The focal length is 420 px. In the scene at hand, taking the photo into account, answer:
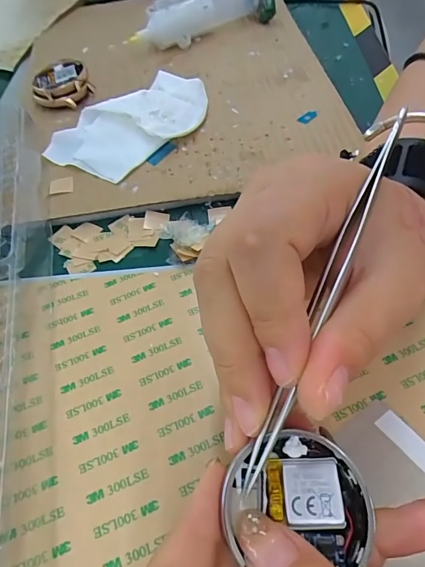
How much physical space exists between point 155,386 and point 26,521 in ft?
0.239

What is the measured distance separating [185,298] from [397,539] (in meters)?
0.142

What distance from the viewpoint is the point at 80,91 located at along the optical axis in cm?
32.7

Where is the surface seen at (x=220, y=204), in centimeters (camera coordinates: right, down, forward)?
(0.5, -5.1, 26.9)

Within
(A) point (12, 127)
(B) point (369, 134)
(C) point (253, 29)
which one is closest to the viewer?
(B) point (369, 134)

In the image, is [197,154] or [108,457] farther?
[197,154]

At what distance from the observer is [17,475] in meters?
0.180

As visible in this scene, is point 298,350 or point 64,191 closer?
point 298,350

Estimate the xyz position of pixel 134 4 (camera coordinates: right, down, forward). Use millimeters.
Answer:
(-85, -304, 457)

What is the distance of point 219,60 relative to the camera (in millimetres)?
361

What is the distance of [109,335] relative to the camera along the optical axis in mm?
218

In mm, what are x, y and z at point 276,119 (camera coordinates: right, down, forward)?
(46, -117, 300)

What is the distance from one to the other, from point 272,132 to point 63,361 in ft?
0.671

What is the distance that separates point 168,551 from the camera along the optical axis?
0.360 feet

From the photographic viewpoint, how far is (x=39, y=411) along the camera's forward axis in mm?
197

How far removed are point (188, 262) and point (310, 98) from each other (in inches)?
6.93

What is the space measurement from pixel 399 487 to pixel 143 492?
4.02 inches

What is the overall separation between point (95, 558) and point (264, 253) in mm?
135

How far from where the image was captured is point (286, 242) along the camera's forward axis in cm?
11.1

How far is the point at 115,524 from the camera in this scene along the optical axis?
0.543 ft

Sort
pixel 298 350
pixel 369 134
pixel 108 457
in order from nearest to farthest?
pixel 298 350
pixel 108 457
pixel 369 134

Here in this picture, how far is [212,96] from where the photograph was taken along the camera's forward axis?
0.329 metres
